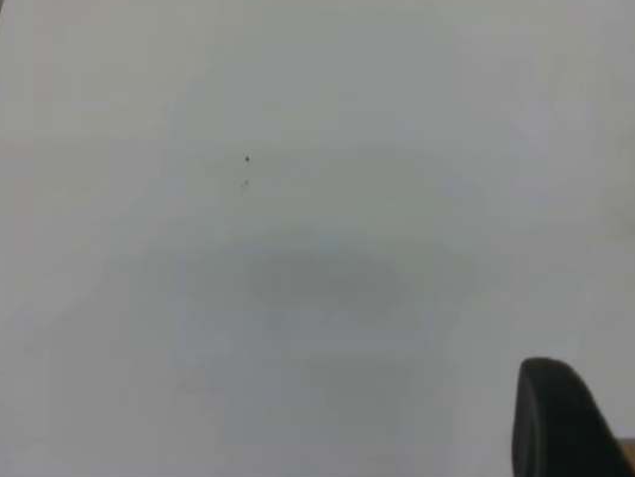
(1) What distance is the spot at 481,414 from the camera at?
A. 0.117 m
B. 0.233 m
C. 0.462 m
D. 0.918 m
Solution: C
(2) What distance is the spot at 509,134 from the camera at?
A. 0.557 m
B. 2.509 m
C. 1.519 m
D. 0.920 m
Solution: A
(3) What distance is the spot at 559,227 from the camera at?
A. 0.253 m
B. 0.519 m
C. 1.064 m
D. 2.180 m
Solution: B
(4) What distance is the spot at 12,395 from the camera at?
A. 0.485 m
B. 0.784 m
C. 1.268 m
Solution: A
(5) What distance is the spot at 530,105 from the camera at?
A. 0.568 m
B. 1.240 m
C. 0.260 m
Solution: A
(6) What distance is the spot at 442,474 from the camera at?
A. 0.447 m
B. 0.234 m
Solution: A
